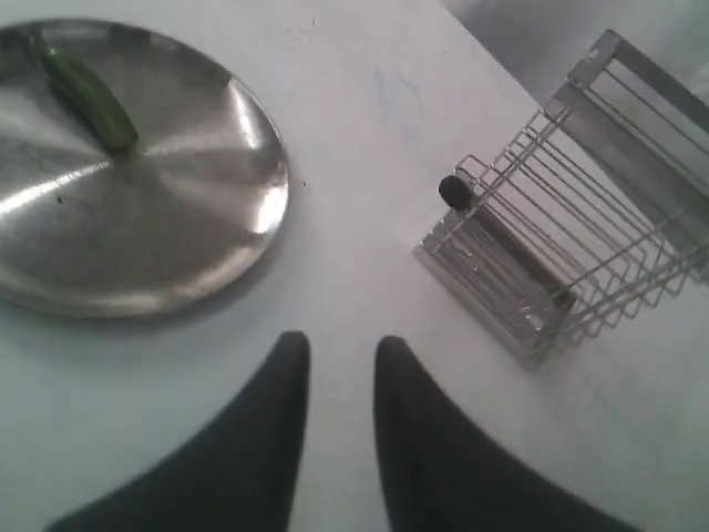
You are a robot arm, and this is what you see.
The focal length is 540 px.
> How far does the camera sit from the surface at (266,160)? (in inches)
17.8
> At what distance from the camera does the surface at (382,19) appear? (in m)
0.620
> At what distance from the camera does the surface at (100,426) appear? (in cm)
32.3
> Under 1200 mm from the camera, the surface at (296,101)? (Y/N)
Y
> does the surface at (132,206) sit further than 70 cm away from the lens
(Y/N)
N
